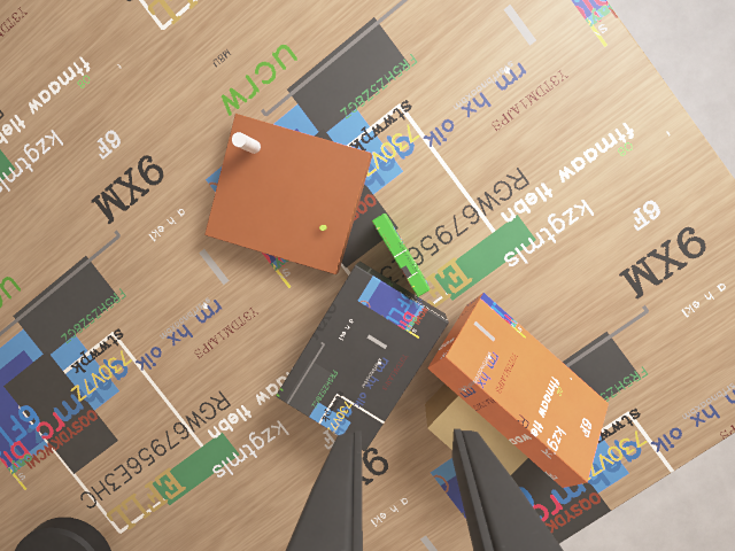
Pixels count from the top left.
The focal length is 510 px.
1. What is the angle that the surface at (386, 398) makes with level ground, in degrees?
0°
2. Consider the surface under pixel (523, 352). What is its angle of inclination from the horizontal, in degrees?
47°
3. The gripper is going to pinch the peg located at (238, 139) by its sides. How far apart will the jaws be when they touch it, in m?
0.01 m
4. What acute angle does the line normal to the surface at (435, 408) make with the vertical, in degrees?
90°
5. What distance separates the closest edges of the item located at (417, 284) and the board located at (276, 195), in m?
0.02 m
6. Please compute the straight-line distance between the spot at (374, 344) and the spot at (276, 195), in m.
0.14 m
